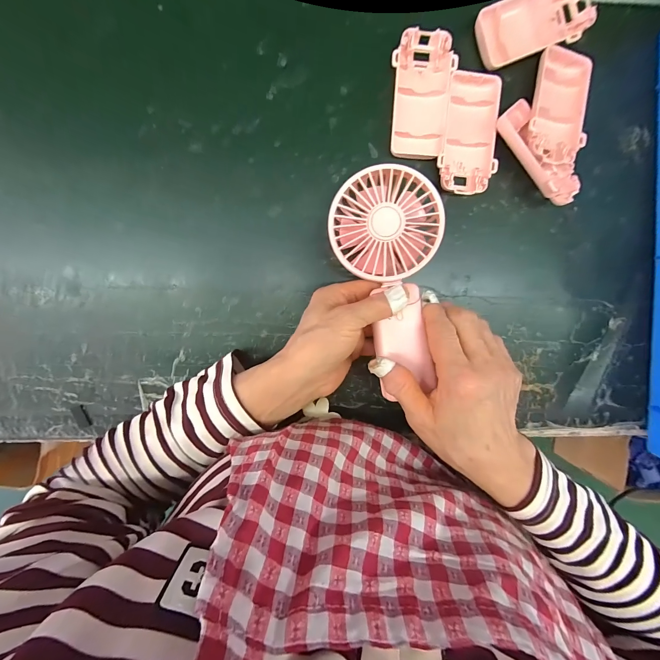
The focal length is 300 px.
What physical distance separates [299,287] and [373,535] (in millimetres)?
201

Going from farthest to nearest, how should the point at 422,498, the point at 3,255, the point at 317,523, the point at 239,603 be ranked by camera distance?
1. the point at 3,255
2. the point at 422,498
3. the point at 317,523
4. the point at 239,603

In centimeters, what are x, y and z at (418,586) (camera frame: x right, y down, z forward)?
(4.4, 12.7, 15.1)

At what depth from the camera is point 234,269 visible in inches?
10.96

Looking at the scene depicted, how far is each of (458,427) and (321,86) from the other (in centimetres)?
29.7

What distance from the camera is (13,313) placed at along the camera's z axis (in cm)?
27.2

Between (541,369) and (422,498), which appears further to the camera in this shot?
(541,369)

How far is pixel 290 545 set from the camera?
6.02 inches

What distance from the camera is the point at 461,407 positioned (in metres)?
0.20

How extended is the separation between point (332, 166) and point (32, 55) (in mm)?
251

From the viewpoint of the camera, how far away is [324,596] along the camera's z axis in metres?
0.14

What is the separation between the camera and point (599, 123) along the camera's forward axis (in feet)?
0.94

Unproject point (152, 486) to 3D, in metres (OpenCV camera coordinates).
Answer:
(-0.137, 0.121, 0.235)

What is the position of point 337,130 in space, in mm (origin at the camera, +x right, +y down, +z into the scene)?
(6, -176, 269)

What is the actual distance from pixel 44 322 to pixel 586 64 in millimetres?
527

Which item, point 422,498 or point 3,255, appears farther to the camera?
point 3,255

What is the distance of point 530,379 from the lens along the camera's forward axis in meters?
0.31

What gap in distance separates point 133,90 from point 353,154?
19.1cm

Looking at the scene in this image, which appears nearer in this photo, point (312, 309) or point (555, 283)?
point (312, 309)

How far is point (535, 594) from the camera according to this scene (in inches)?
6.13

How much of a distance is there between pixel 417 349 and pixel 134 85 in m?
0.32

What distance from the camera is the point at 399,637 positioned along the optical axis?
129mm

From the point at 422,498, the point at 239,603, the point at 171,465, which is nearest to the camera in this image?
the point at 239,603
